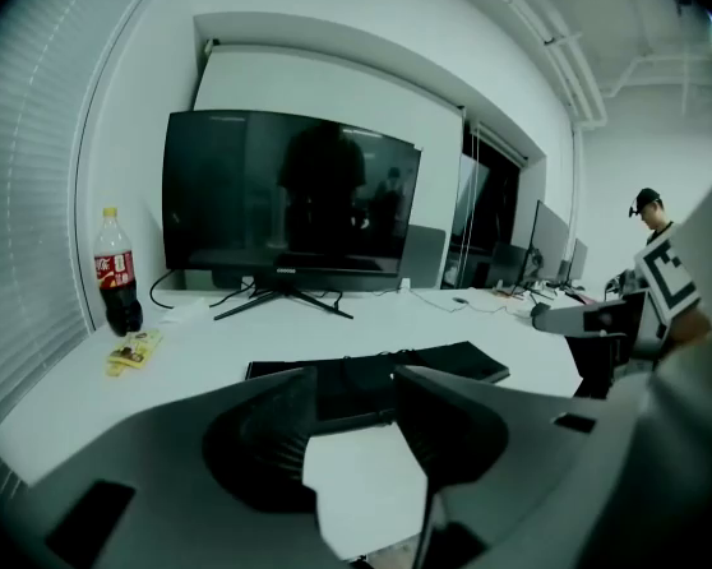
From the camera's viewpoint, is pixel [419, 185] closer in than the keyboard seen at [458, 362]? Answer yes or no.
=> no
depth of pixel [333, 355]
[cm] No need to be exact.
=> 35
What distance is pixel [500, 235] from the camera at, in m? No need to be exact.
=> 1.38
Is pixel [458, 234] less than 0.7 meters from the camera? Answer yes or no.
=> no
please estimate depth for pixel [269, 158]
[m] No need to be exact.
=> 0.35
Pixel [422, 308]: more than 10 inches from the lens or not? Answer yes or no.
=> yes
